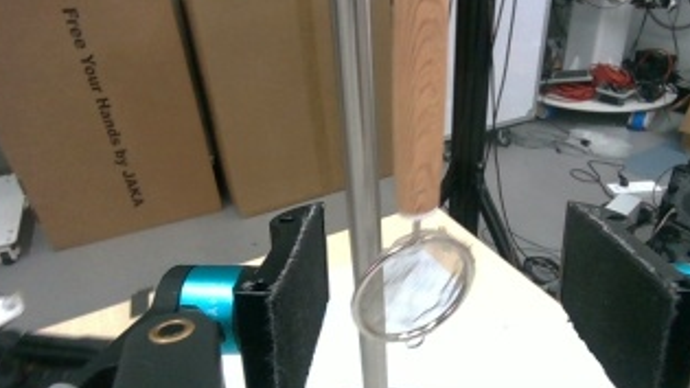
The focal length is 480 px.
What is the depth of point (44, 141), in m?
1.545
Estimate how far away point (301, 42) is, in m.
1.759
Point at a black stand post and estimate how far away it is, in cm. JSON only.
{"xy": [465, 194], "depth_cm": 147.7}
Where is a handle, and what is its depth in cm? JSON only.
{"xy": [421, 5], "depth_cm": 15.8}
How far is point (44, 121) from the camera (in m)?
1.519
